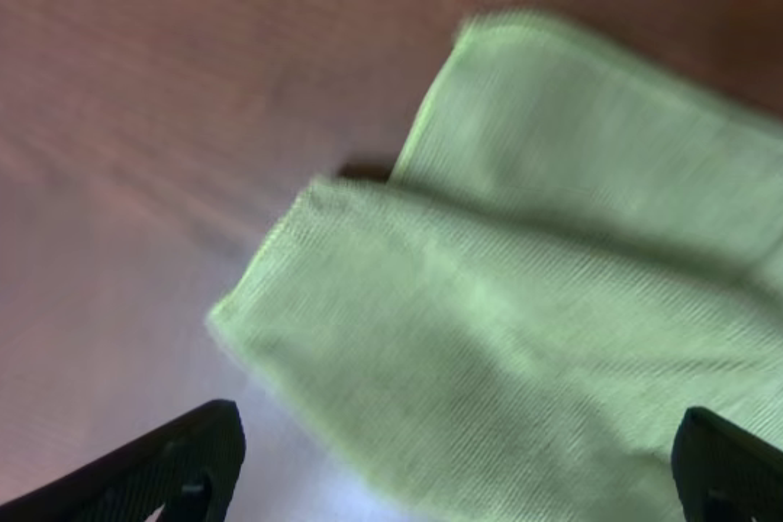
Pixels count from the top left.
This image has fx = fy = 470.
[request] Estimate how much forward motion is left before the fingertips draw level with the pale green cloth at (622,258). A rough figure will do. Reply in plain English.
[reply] Roughly 4 in ahead of the tips.
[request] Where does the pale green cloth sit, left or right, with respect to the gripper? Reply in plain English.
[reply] Right, judging by the image.
